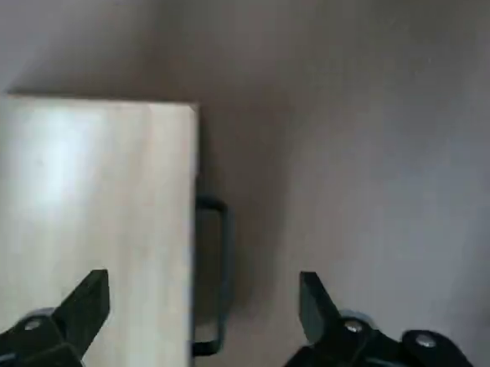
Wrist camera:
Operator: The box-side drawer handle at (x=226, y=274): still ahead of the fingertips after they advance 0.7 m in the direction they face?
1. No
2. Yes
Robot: 1
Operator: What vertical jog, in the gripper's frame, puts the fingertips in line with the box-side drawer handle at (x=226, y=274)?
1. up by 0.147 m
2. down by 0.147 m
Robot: 2
